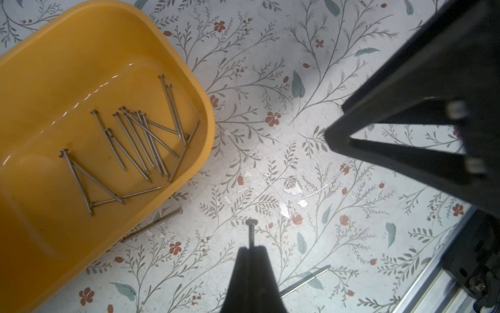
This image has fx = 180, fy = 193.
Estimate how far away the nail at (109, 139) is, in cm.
19.3
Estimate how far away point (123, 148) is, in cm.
19.6
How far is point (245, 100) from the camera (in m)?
0.212
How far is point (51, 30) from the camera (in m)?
0.141
